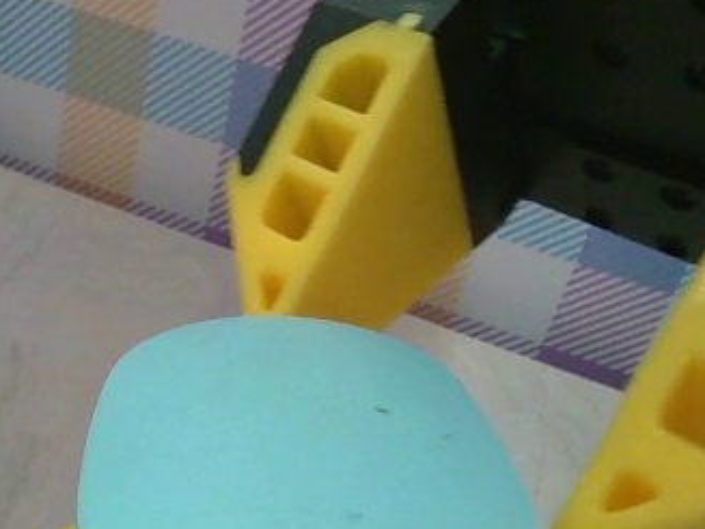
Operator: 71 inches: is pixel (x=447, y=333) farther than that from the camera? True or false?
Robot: False
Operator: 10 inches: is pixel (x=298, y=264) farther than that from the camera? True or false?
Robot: False
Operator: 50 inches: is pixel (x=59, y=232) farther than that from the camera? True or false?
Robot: False
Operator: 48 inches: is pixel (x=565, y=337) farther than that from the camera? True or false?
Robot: False
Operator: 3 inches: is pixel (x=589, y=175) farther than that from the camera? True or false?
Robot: True
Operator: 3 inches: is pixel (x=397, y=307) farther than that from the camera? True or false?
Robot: True
